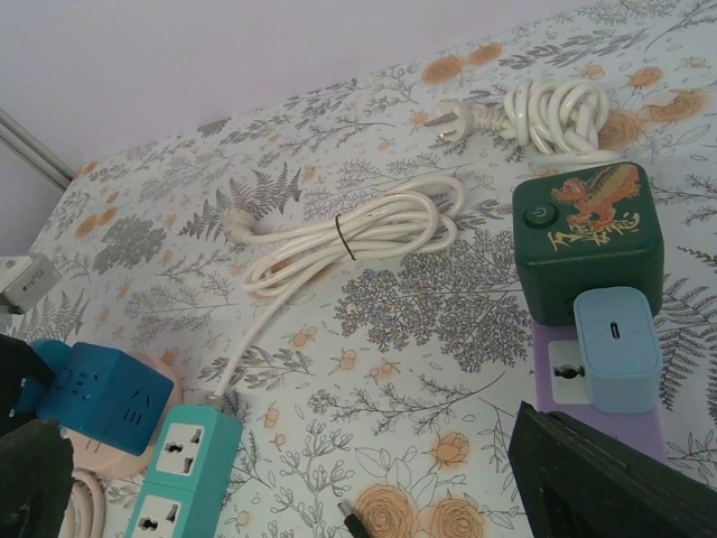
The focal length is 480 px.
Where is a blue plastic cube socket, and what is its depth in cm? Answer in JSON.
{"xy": [620, 348], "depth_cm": 19.6}
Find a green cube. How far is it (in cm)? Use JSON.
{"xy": [587, 232], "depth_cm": 20.9}
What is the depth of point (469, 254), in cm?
34.0
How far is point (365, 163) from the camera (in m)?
0.451
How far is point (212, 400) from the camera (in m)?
0.363
